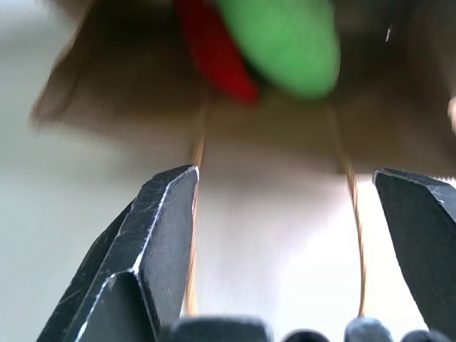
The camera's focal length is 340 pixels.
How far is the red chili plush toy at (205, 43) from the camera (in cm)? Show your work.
True size ≈ 2.0 cm
Endpoints: (190, 50), (229, 34)
Apparent size = √((229 − 190)² + (50 − 34)²) = 42 px
Depth = focal length × true size / apparent size = 340 × 2.0 / 42 = 16.2 cm
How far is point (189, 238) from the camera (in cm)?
8.8
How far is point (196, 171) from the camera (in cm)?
9.4
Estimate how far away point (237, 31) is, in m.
0.154
